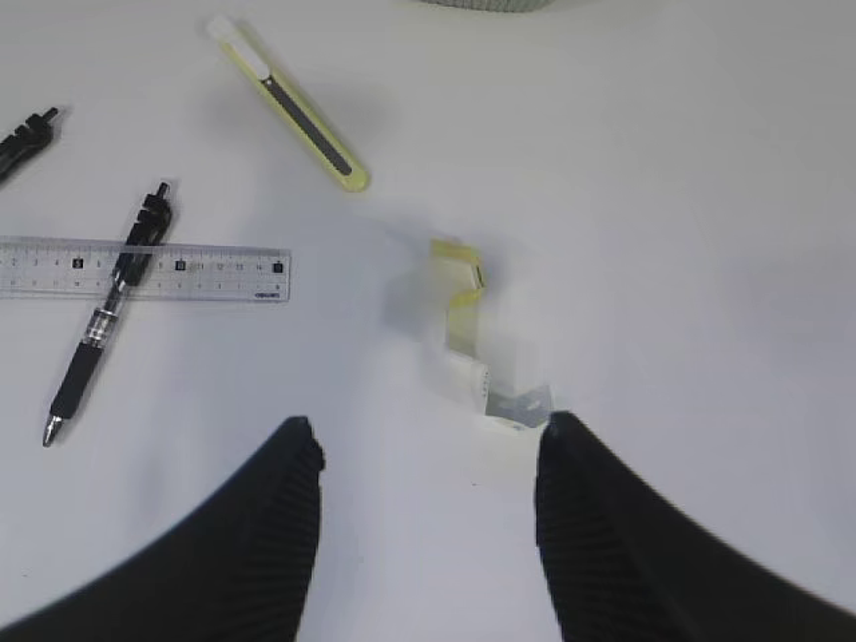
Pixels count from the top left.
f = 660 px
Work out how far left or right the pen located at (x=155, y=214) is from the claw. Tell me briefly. Approximately 5 inches to the left.
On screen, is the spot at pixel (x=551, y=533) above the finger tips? No.
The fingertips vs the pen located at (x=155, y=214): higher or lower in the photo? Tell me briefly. In the photo, the fingertips appear lower than the pen located at (x=155, y=214).
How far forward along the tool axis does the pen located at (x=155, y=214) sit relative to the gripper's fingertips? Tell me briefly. I'd say 10 inches.
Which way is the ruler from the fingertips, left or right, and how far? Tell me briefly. My estimate is 8 inches to the left.
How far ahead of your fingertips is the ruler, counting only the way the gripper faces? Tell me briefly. 9 inches along the approach axis.
